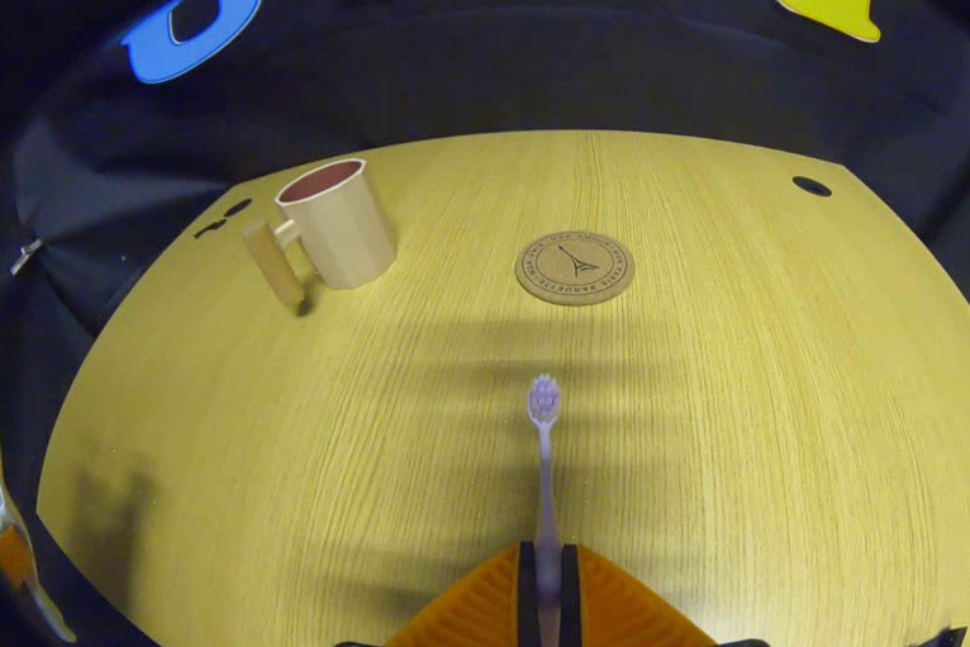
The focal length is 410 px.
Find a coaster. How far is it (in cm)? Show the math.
Position in the image: (573, 271)
Opposite edges: (516, 267), (633, 267)
Span in the image = 633 - 516 = 117 px
True span ≈ 8.9 cm
Depth = focal length × true span / span in the image = 410 × 8.9 / 117 = 31.2 cm
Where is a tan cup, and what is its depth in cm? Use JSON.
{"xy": [324, 201], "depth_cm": 23.9}
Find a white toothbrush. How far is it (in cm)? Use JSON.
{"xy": [545, 391], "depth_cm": 18.4}
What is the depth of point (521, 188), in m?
0.384
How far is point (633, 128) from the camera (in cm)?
46.7
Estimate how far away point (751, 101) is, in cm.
37.3
